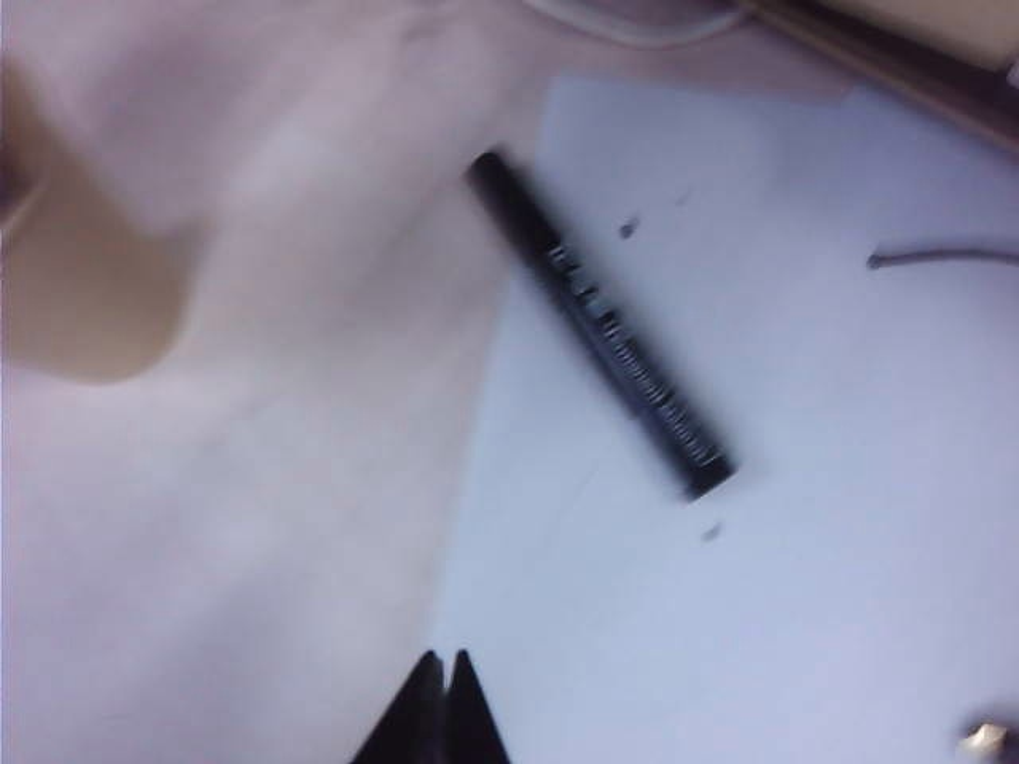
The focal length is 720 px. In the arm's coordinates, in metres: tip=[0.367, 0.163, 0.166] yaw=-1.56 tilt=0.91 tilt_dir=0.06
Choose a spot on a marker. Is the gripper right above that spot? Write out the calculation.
Marker: at (599, 322)
Where the gripper would land: (516, 655)
Gap right in the picture ≈ 0.026 m
Gap up in the picture ≈ 0.102 m
Picture right, in the arm's axes = (cos(yaw), sin(yaw)) = (cos(-1.56), sin(-1.56)) = (0.011, -1.000)
Picture up, in the arm's axes = (-sin(yaw), cos(yaw)) = (1.000, 0.011)
Move = gap right · picture right + gap up · picture up = 0.026 · (0.011, -1.000) + 0.102 · (1.000, 0.011) = (0.102, -0.025) m
Target = tip + move = (0.367, 0.163) + (0.102, -0.025) = (0.469, 0.138) m
Distance to move = √(0.102² + (-0.025)²) = 0.105 m
Lined up (within 0.02 m)? 0.105 ≥ 0.02, so no
